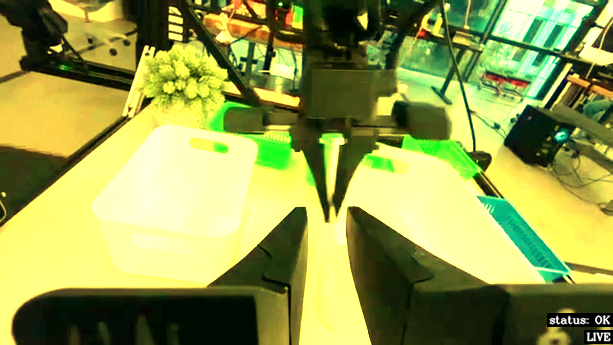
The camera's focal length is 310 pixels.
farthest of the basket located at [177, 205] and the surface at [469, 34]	The surface at [469, 34]
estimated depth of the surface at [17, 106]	6.7 ft
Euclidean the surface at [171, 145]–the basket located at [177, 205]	0.3 ft
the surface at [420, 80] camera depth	15.1 ft
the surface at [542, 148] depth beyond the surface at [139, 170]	9.2 ft
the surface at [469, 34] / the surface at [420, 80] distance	2.8 ft
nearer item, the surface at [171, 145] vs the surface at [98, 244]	The surface at [98, 244]
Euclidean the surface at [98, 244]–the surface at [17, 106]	8.0 ft
